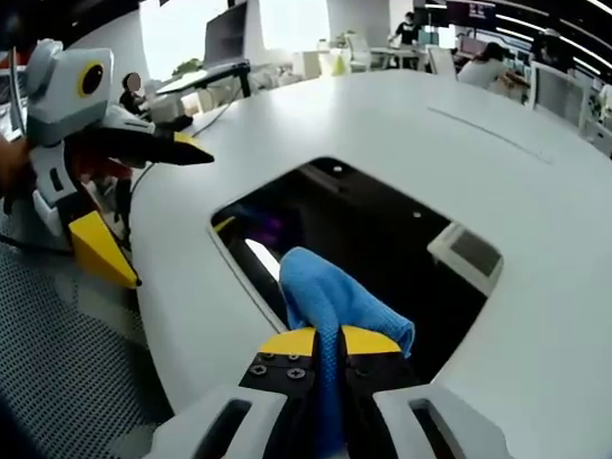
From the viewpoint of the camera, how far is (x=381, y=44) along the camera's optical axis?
13.426 ft

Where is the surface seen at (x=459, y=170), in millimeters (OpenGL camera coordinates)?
(189, 72, -243)

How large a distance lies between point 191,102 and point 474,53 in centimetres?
420.9

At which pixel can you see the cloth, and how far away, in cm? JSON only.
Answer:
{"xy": [331, 296], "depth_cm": 12.5}

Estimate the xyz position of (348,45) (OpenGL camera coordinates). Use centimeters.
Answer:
(61.3, 284.7, -282.4)

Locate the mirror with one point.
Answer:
(381, 230)

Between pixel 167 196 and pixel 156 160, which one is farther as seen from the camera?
pixel 167 196

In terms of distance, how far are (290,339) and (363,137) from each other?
30.4cm

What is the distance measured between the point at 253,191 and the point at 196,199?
0.250ft

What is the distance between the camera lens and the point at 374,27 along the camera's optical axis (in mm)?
3895

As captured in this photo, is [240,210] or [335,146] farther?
[335,146]

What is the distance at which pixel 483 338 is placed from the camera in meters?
0.113

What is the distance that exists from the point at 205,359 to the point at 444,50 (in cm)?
215.4

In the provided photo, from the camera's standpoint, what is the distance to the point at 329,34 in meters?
3.817

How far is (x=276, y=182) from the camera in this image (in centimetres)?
25.6

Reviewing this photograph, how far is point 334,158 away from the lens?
0.278m

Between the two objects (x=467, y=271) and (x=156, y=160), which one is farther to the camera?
(x=156, y=160)

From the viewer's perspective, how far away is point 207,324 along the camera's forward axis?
150 millimetres

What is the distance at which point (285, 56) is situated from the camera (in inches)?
152.98
